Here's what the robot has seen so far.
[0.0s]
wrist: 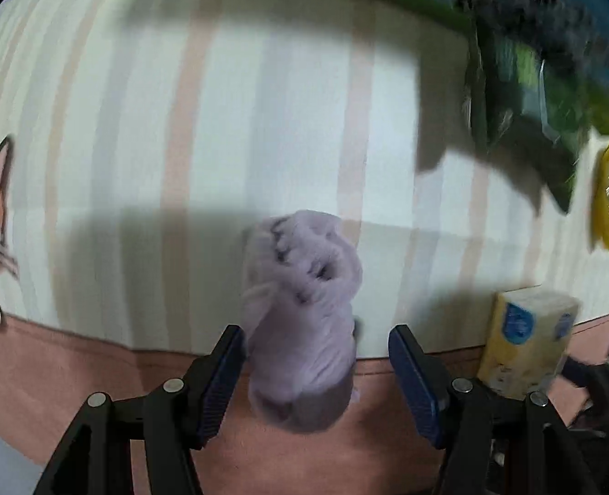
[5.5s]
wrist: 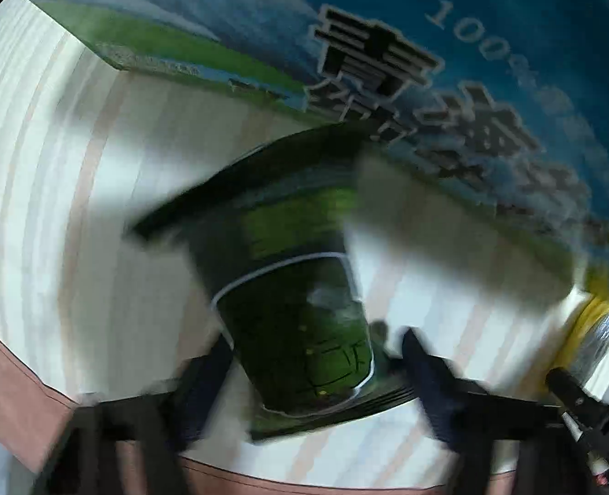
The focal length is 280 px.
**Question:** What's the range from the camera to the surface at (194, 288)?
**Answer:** It's about 14.7cm away.

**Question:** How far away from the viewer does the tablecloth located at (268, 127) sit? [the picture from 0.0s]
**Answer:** It's roughly 13.1cm from the lens.

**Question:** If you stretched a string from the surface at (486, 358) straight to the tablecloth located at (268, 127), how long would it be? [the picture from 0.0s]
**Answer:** Just about 21.3cm.

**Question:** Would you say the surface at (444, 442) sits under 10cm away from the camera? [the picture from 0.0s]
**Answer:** Yes

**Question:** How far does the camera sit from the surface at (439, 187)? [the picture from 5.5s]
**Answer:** Close to 15.2cm.

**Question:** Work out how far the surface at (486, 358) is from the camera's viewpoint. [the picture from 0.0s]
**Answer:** It's about 16.7cm away.

